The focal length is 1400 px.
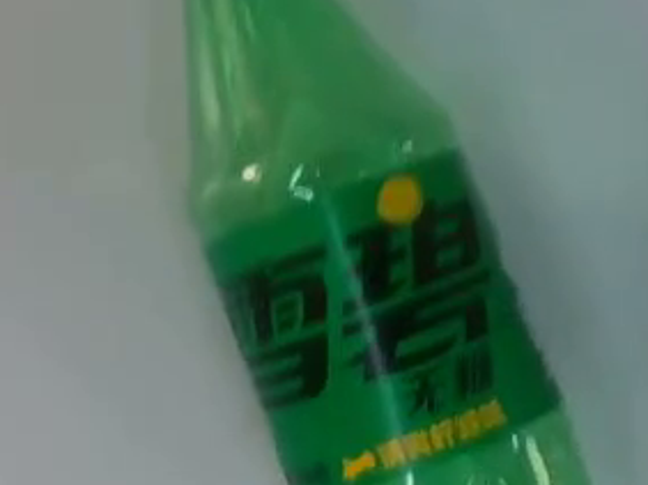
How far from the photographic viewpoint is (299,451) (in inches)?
11.60

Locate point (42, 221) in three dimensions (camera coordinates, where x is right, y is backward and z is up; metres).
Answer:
(-0.065, -0.334, 0.005)

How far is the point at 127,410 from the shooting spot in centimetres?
33.0

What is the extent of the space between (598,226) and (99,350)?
0.125 m

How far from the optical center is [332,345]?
287 mm

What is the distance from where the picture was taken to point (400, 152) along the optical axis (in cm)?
29.6

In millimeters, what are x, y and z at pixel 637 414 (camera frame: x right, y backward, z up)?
(77, -343, -43)

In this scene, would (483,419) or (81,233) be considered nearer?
(483,419)

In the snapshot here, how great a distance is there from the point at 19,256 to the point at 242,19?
3.01 inches

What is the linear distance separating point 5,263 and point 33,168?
2.3 cm

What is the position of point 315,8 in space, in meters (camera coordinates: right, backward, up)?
(-0.002, -0.316, 0.052)

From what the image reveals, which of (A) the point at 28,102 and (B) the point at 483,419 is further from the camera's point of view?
(A) the point at 28,102

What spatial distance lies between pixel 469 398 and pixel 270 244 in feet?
0.170

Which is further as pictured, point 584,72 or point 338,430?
point 584,72

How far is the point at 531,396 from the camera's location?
0.293 meters

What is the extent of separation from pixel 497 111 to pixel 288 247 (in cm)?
8.5

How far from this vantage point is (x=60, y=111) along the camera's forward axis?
13.31 inches

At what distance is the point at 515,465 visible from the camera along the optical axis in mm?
289

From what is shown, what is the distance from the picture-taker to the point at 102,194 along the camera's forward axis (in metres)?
0.336

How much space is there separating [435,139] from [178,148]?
0.222 feet

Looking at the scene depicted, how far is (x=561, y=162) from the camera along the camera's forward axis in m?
0.349
